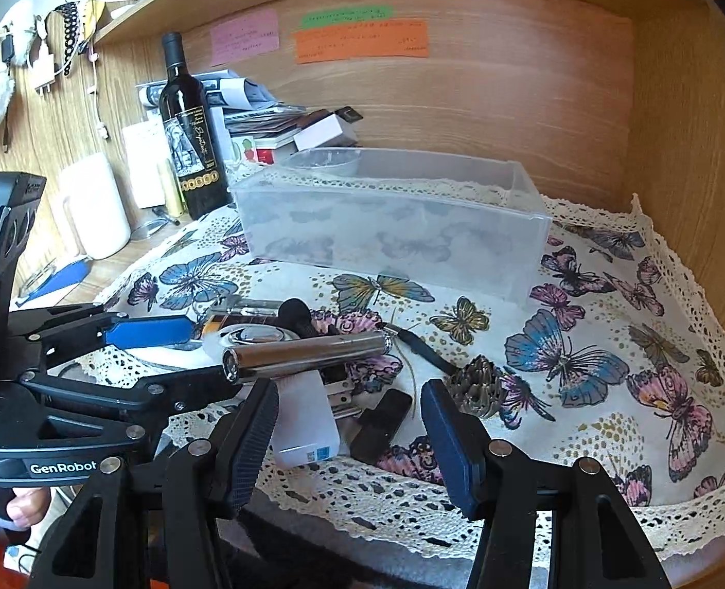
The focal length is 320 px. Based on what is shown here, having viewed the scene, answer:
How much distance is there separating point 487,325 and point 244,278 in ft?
0.654

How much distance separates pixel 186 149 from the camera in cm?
34.2

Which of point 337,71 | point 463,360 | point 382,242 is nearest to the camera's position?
point 463,360

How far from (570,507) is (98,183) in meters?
0.524

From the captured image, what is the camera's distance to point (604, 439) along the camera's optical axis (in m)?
0.117

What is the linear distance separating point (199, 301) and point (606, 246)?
0.435 metres

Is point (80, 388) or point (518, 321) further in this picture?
point (518, 321)

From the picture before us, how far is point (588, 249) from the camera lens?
277 mm

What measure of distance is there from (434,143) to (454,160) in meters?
0.138

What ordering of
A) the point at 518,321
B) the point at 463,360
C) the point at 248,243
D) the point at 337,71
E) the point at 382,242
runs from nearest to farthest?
1. the point at 463,360
2. the point at 518,321
3. the point at 382,242
4. the point at 248,243
5. the point at 337,71

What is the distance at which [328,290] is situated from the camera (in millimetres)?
240

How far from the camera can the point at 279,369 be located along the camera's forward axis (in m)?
0.133

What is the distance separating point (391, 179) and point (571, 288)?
0.253m

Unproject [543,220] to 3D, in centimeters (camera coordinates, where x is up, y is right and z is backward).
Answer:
(4.9, 11.8, -17.9)

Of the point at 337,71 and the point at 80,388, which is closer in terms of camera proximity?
the point at 80,388

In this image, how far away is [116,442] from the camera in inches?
2.72

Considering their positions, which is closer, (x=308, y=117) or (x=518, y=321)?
(x=518, y=321)

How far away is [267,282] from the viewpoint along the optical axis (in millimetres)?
257

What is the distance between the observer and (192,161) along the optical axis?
1.162 feet

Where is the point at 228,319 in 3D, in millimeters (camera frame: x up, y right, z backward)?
(-17, -93, -207)

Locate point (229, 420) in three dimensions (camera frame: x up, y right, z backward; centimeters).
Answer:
(-3.8, -4.0, -8.5)

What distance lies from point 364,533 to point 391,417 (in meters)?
0.061

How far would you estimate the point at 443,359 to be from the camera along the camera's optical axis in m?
0.183
